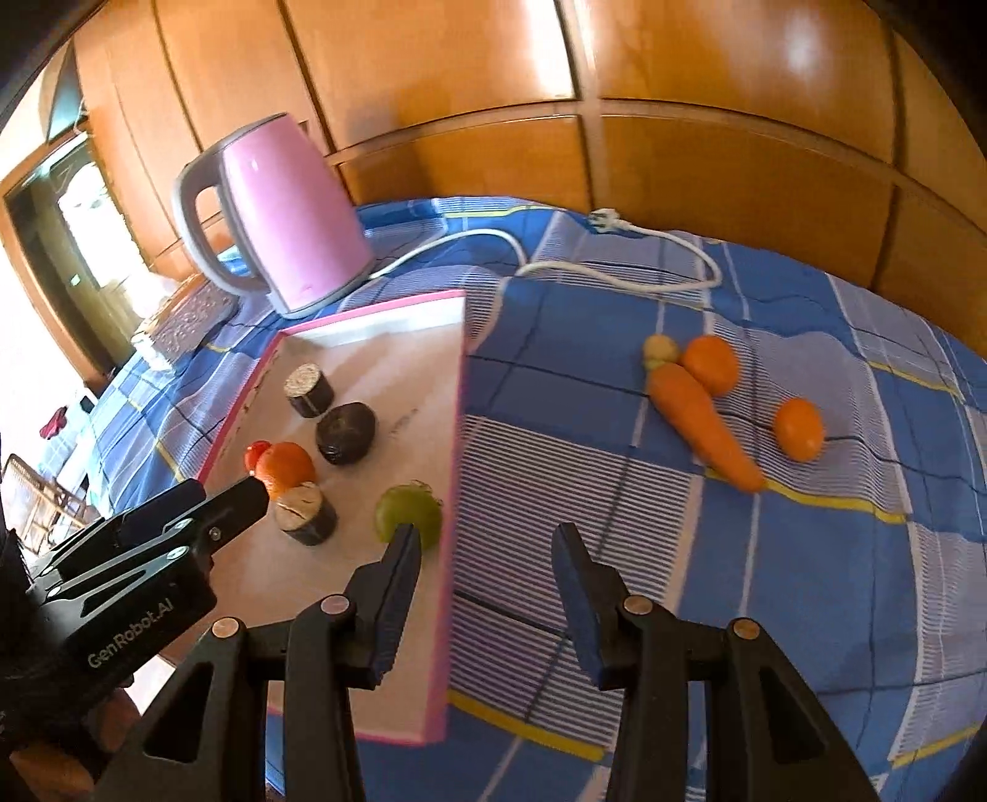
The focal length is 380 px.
> Please identify which of the blue checked cloth and the pink kettle is nearest the camera.
The blue checked cloth.
> Jaw opening for the dark round slice near (344, 435)?
4.1 centimetres.
> please estimate depth for the carrot
20.0 centimetres.
> Work out how far the blue checked cloth near (546, 455) is from the pink kettle near (300, 237).
34.1 centimetres.
